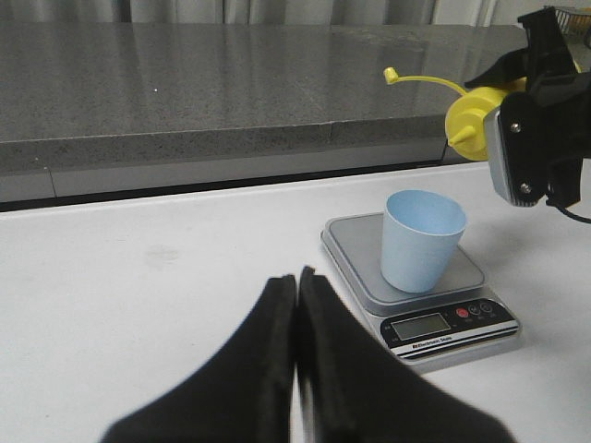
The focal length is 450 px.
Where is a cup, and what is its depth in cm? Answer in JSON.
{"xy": [423, 221], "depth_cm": 46.5}
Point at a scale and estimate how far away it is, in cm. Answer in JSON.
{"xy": [431, 327], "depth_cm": 44.0}
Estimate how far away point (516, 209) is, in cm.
66.7
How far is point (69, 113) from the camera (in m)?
0.610
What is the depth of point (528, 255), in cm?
57.7
